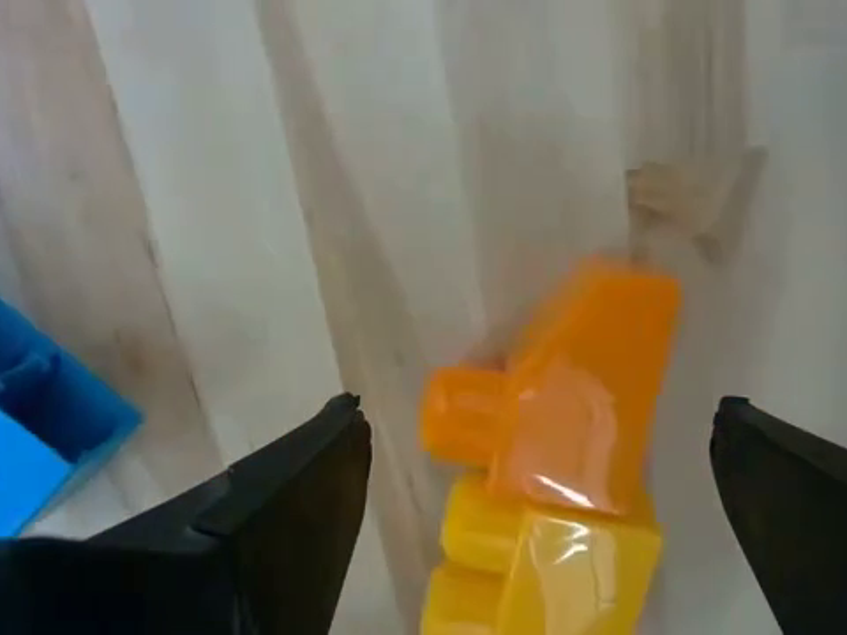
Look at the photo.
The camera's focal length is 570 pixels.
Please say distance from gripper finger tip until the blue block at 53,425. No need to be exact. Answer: The blue block at 53,425 is 6 inches away.
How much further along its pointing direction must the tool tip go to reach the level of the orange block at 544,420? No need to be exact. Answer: 1 inch in the pointing direction.
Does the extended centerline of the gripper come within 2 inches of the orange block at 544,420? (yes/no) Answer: Yes
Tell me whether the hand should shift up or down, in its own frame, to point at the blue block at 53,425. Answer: Move the gripper down.
